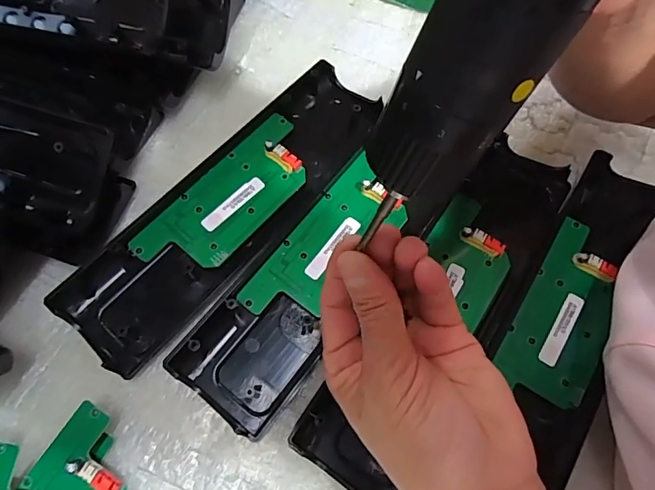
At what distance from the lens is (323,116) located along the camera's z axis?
326 millimetres

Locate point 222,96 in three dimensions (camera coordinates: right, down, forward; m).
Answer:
(-0.081, -0.115, 0.334)

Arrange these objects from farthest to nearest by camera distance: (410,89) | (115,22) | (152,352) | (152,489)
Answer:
(115,22) → (152,352) → (152,489) → (410,89)

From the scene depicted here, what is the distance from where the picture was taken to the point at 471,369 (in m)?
0.19

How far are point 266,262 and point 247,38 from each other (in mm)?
199

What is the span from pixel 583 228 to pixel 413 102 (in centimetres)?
22.7

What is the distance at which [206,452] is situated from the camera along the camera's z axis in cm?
24.3

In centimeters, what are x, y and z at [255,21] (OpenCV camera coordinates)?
(-6.1, -18.8, 36.2)

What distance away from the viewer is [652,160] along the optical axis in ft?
1.06

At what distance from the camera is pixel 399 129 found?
12.4 centimetres

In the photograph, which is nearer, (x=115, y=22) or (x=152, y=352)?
(x=152, y=352)

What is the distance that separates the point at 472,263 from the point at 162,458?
0.22 m

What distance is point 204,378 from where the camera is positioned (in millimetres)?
253

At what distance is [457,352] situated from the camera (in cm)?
19.3

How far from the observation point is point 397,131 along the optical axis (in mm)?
125

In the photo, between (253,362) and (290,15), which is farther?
(290,15)

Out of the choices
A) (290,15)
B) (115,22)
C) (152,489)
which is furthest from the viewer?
(290,15)

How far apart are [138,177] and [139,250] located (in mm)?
61

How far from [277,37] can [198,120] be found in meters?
0.10

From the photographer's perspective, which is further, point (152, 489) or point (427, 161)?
point (152, 489)

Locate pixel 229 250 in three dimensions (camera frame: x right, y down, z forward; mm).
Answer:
(-63, 4, 277)

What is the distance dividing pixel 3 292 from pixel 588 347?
35.9 cm

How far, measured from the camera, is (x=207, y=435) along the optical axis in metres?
0.25
